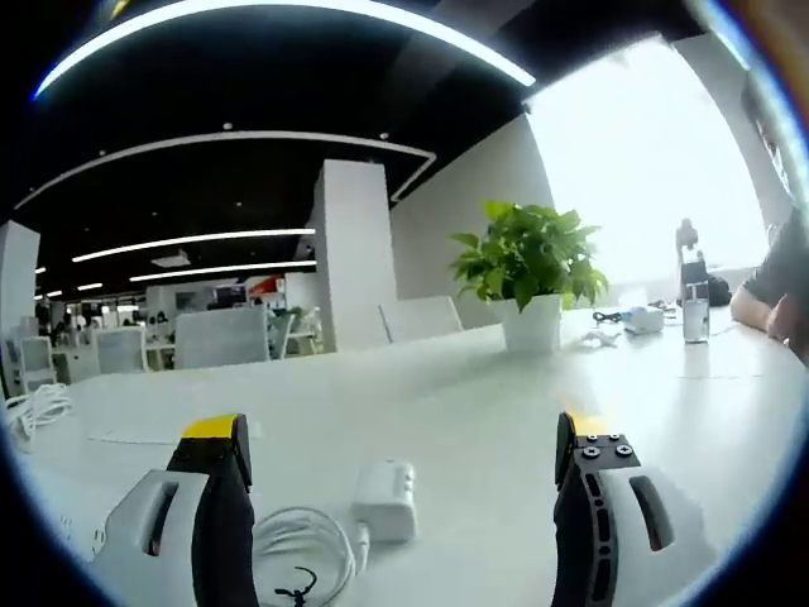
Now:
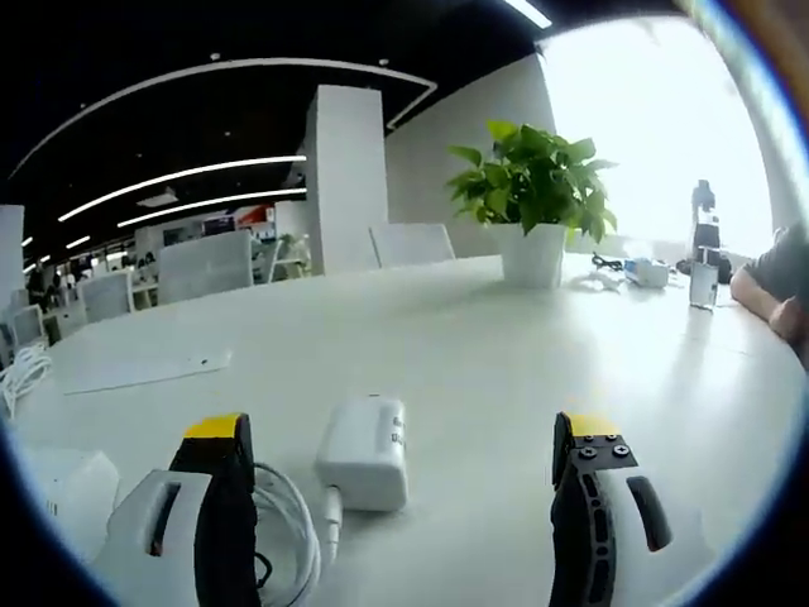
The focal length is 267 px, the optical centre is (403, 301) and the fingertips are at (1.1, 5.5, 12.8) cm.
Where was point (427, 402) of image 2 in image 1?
[434, 465]
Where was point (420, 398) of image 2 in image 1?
[430, 463]
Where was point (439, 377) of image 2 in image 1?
[444, 444]
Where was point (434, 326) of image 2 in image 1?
[441, 400]
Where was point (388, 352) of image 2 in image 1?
[401, 425]
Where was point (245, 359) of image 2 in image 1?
[272, 431]
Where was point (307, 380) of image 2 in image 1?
[333, 449]
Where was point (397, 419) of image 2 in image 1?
[408, 476]
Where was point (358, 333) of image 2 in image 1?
[374, 409]
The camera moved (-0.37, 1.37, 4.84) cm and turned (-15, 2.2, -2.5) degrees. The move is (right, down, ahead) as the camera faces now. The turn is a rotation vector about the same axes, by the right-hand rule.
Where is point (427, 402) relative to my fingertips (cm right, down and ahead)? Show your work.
Same point in image 1: (434, 465)
Lens distortion: too large to triangulate
Depth by eye ≈ 17.7 cm
Right of the camera ≈ 1.7 cm
Down from the camera ≈ 7.1 cm
Offset = (right, down, depth) - fingertips = (1.7, 7.1, 17.7) - (1.1, 5.5, 12.8) = (0.6, 1.6, 4.9) cm
Would the fingertips close on that exact spot? no
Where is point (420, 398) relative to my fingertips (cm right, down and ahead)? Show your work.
Same point in image 1: (430, 463)
Lens distortion: too large to triangulate
Depth by eye ≈ 18.2 cm
Right of the camera ≈ 1.2 cm
Down from the camera ≈ 7.0 cm
Offset = (right, down, depth) - fingertips = (1.2, 7.0, 18.2) - (1.1, 5.5, 12.8) = (0.1, 1.5, 5.4) cm
Would the fingertips close on that exact spot? no
